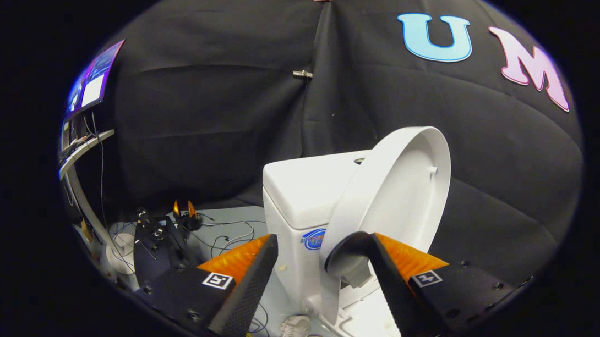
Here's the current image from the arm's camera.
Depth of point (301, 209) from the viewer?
174 millimetres
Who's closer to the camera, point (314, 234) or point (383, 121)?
point (314, 234)
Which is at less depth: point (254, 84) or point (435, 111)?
point (435, 111)
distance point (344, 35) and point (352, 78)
372 millimetres
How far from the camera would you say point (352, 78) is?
806 millimetres
